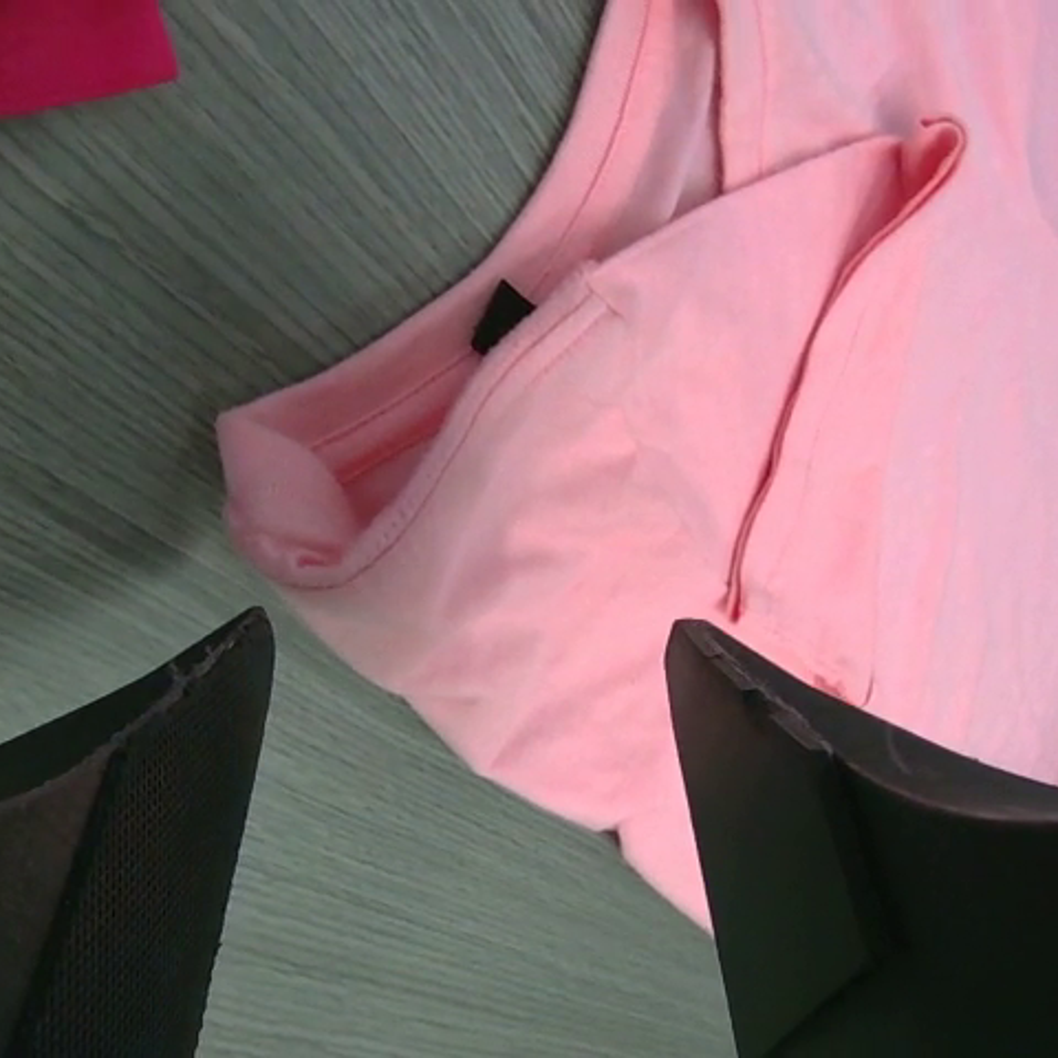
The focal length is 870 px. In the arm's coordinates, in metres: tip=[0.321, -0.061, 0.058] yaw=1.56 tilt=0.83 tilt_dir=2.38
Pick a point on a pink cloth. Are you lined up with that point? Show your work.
Pink cloth: pixel (794, 408)
Where the gripper would land if lowered vertically: (349, 568)
Gap right in the picture ≈ 0.147 m
Gap up in the picture ≈ 0.021 m
Picture right, in the arm's axes = (cos(yaw), sin(yaw)) = (cos(1.56), sin(1.56)) = (0.011, 1.000)
Picture up, in the arm's axes = (-sin(yaw), cos(yaw)) = (-1.000, 0.011)
Move = gap right × picture right + gap up × picture up = 0.147 × (0.011, 1.000) + 0.021 × (-1.000, 0.011) = (-0.019, 0.147) m
New position = tip + move = (0.321, -0.061) + (-0.019, 0.147) = (0.302, 0.086) m
Length of the move = √((-0.019)² + 0.147²) = 0.148 m
Lined up (within 0.02 m)? 0.148 ≥ 0.02, so no
